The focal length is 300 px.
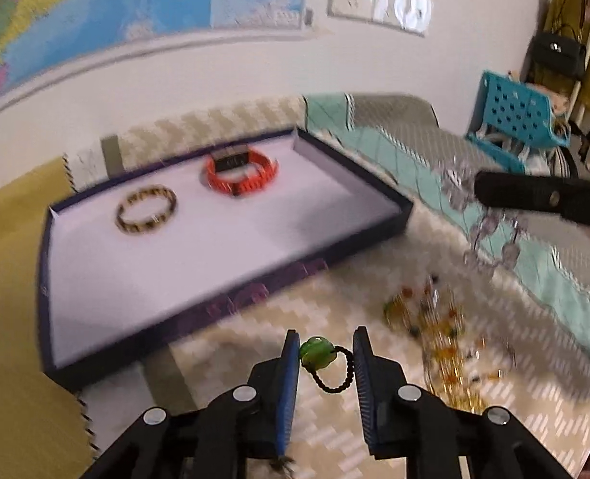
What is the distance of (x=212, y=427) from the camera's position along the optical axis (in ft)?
0.206

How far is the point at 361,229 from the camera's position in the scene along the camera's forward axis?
21.0cm

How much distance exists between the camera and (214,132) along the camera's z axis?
14.44 inches

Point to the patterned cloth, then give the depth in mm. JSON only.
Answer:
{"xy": [361, 476], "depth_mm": 111}

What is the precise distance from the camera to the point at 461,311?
0.192 metres

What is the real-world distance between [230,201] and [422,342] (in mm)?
201

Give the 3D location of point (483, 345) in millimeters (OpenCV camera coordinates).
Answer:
(134, 74, 169)

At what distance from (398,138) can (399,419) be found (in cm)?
43.1

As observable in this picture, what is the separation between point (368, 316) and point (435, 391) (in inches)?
2.65

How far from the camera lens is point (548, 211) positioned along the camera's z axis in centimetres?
9.6

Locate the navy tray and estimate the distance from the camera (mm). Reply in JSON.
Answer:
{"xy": [361, 195], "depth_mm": 288}

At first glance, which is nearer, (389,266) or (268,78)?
(389,266)

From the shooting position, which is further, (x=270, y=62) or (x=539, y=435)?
(x=270, y=62)

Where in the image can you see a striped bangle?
[147, 209]

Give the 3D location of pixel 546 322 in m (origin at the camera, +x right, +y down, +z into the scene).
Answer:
(0.217, 0.068, 0.180)

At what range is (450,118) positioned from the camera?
26.84 inches

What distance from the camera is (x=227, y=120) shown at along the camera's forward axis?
36.8 centimetres

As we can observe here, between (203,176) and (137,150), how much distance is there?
0.366 feet

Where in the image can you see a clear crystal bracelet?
(487, 231)

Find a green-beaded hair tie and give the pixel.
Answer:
(316, 352)

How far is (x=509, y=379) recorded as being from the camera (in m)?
0.147

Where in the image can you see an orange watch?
(241, 169)

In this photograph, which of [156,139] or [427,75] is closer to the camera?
[156,139]
